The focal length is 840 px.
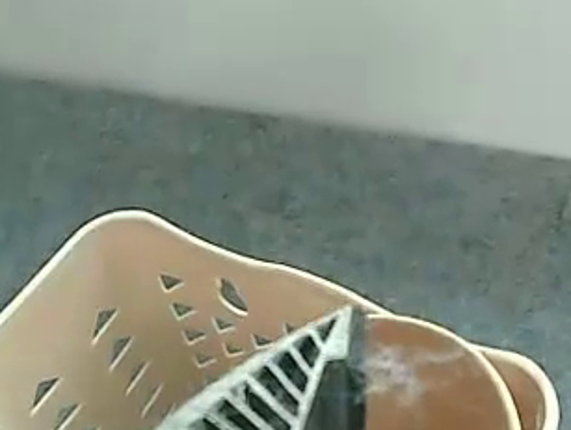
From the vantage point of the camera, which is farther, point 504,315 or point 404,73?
point 404,73

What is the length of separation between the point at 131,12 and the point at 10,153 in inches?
4.44

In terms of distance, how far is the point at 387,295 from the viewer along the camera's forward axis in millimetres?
415

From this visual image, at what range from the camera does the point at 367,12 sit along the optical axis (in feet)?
1.421

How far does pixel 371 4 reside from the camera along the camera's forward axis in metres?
0.427

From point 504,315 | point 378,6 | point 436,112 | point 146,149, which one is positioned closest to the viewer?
point 504,315

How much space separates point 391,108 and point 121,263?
249 mm

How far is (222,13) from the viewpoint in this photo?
1.552 ft

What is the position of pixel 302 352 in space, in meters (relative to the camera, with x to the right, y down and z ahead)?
(0.002, 0.019, 0.121)

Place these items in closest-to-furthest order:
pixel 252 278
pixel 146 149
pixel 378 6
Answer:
pixel 252 278, pixel 378 6, pixel 146 149

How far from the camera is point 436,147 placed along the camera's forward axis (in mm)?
474

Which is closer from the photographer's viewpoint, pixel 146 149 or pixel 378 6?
pixel 378 6

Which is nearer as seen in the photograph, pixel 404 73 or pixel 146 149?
pixel 404 73

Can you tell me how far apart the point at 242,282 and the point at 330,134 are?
0.828 feet

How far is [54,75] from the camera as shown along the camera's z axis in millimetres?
570

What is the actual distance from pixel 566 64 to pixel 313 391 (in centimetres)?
34.3

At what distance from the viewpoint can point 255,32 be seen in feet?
1.557

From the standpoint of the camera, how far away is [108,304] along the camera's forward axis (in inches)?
10.90

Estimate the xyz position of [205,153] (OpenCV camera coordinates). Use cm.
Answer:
(-4.6, -3.6, 50.3)

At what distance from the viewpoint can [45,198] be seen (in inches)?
19.65

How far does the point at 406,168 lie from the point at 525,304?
0.364 ft

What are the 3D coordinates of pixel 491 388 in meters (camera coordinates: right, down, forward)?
(0.047, 0.040, 0.191)

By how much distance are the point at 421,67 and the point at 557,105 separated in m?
0.076
